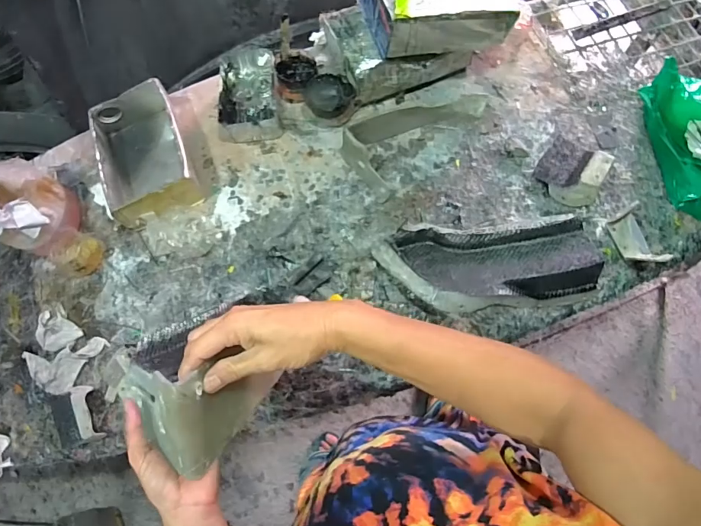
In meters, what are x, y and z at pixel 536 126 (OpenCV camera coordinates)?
(0.356, -0.246, 0.797)

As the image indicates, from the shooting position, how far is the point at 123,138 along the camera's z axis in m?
0.86

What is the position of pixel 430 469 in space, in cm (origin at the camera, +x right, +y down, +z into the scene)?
(7.5, 17.6, 37.4)

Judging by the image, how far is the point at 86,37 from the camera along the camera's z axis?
121.9cm

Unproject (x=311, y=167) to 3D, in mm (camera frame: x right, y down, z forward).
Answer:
(-68, -171, 828)

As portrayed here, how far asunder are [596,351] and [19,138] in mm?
2225

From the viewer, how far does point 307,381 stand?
2.358ft

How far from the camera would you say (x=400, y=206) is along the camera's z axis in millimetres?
792

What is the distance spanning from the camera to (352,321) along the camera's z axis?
0.36m

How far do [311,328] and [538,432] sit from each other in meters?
0.21

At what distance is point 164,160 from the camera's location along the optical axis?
0.85 meters

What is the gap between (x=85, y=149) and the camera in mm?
884

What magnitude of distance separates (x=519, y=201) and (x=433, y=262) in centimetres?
20.0

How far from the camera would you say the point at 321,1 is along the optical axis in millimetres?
1456

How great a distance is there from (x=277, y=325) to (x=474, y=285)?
16.09 inches

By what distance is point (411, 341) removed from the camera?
0.37 m

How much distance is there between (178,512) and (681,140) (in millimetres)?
1019
